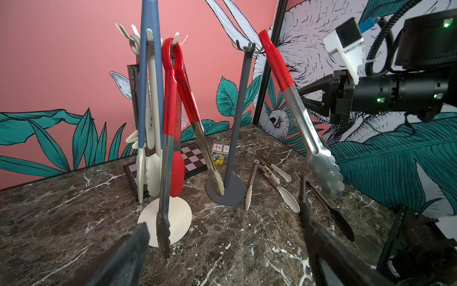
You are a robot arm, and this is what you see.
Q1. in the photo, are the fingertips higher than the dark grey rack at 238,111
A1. No.

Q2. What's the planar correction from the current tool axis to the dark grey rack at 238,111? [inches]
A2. Go 1.4 in right and 1.5 in down.

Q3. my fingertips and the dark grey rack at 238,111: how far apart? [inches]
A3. That's about 13.3 in.

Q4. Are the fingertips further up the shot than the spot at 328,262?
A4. Yes.

